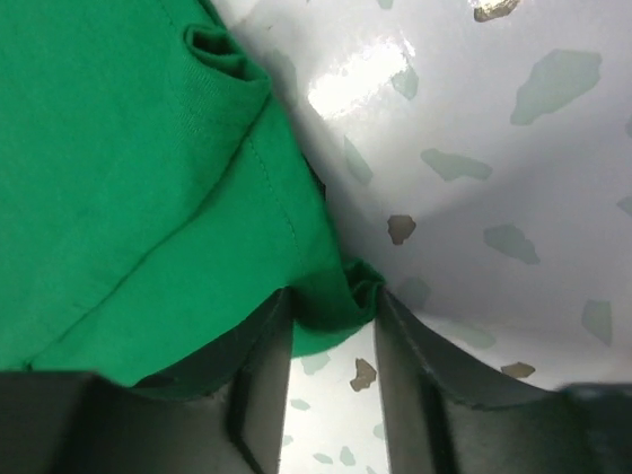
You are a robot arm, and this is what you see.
Q: distance between point (600,50) and point (546,78)? [mm] No need to be exact.
11 mm
Q: distance between point (595,23) and point (343,240)? [mm] No need to be exact.
88 mm
Q: distance between point (463,182) and point (518,336)? [mm] No need to be exact.
51 mm
Give me the depth of point (343,240). [mm] No need to be exact.
147 mm
Which is nearest the camera out of point (600,50) and point (463,182)?
Point (600,50)
How far is point (595,23) from where the picture was taken? [mm] No need to be exact.
87 mm
If I'm looking through this camera, how far away is point (546,78)? [mm] No need to be exact.
96 mm
Depth reading at point (518,336)? [mm] No need to be exact.
129 mm
